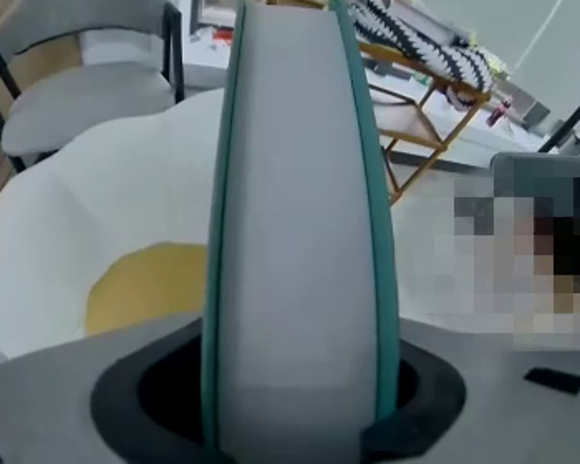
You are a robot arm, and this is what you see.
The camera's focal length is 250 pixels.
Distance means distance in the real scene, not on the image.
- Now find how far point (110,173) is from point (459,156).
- 177.9 centimeters
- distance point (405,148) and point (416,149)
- 8.6 centimeters
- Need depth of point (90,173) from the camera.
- 42.0 centimeters
